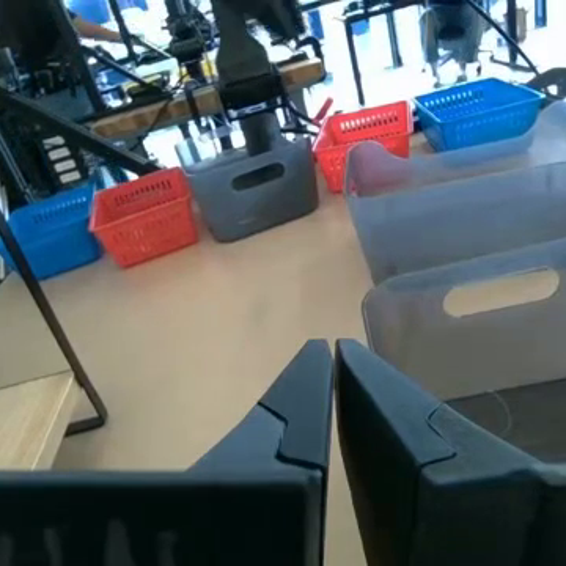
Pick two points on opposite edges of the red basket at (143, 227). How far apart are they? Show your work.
True size ≈ 10.7 cm
Edge pixels: (95, 235), (189, 203)
Size in the image = sqrt((189 - 95)^2 + (235 - 203)^2) = 99 px
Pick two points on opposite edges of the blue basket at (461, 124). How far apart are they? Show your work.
True size ≈ 12.7 cm
Edge pixels: (422, 125), (541, 98)
Size in the image = sqrt((541 - 422)^2 + (125 - 98)^2) = 122 px
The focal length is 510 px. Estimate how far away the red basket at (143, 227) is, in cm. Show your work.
Distance from the camera = focal length * true size / size in the image = 510 * 10.7 / 99 = 55.1 cm
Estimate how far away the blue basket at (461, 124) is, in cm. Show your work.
Distance from the camera = focal length * true size / size in the image = 510 * 12.7 / 122 = 53.1 cm
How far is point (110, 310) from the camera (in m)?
0.492
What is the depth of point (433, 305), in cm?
25.5
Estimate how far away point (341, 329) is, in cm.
37.5
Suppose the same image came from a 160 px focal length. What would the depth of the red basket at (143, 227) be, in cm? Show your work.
Distance from the camera = focal length * true size / size in the image = 160 * 10.7 / 99 = 17.3 cm
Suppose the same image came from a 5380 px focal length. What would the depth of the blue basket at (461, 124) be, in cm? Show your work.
Distance from the camera = focal length * true size / size in the image = 5380 * 12.7 / 122 = 560.0 cm
